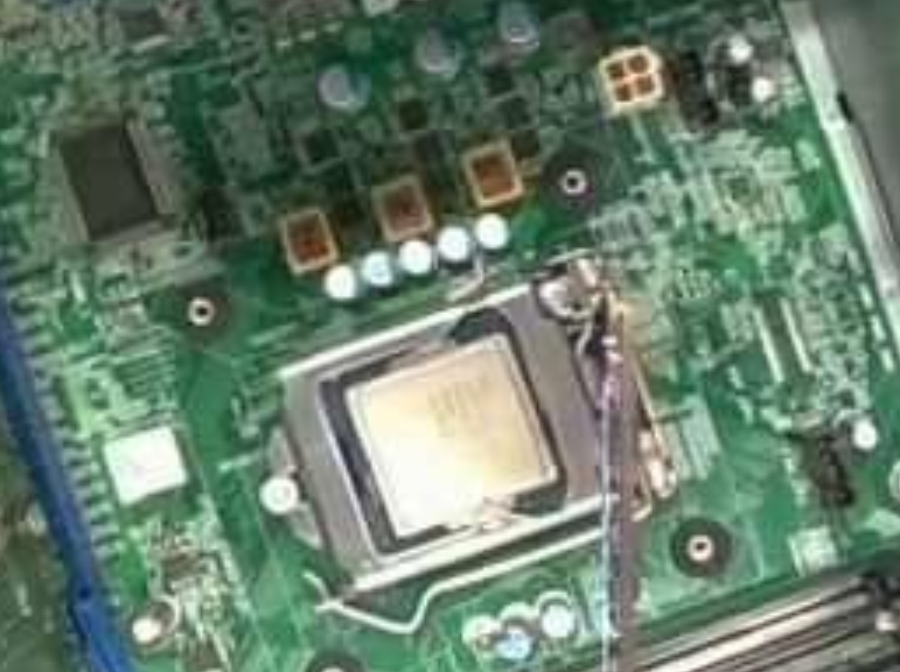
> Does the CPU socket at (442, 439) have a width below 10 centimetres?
Yes
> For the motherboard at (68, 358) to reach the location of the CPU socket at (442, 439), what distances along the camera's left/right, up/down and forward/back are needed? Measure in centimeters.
Right by 7.1 centimetres, down by 1.5 centimetres and back by 0.2 centimetres
